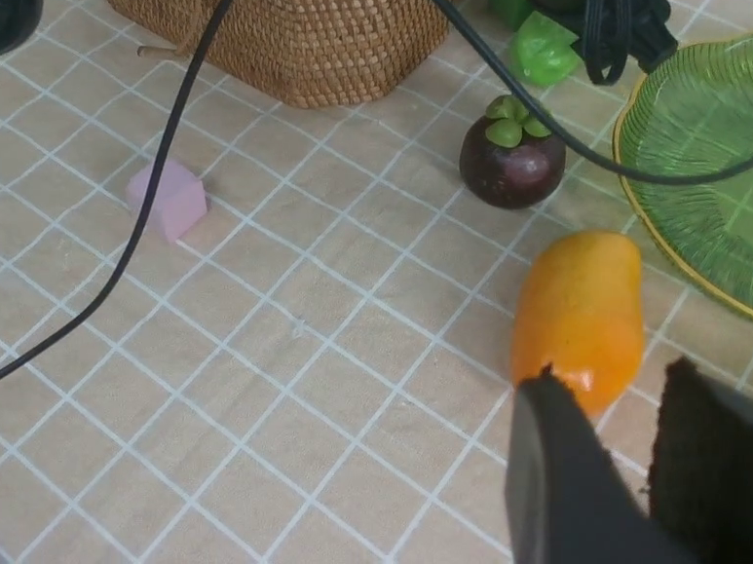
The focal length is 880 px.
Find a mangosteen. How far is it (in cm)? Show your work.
Position in the image: (512, 156)
Endpoints: (473, 125), (548, 195)
Apparent span = sqrt((548 - 473)**2 + (195 - 125)**2) = 103 px
Physical span ~ 6.2 cm
Distance = focal length * physical span / apparent span = 880 * 6.2 / 103 = 53.0 cm
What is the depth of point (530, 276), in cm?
49.2
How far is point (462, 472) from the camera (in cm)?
46.5
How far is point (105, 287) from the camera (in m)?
0.539
